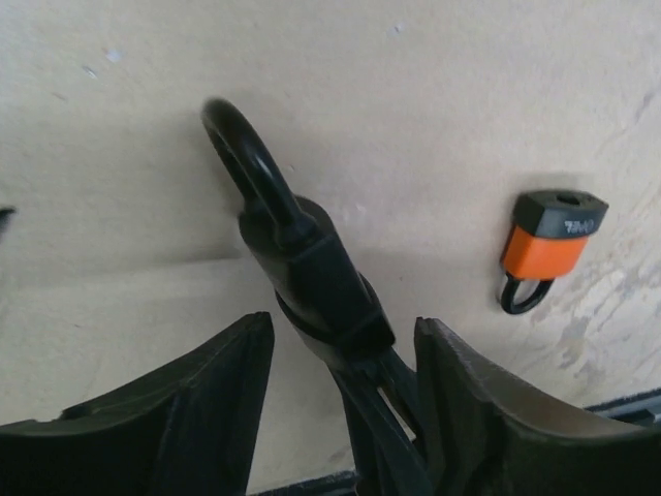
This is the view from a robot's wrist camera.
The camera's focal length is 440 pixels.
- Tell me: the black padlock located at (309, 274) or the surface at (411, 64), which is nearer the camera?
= black padlock located at (309, 274)
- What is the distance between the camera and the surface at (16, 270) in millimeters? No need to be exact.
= 149
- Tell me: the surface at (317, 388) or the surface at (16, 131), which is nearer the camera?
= surface at (16, 131)
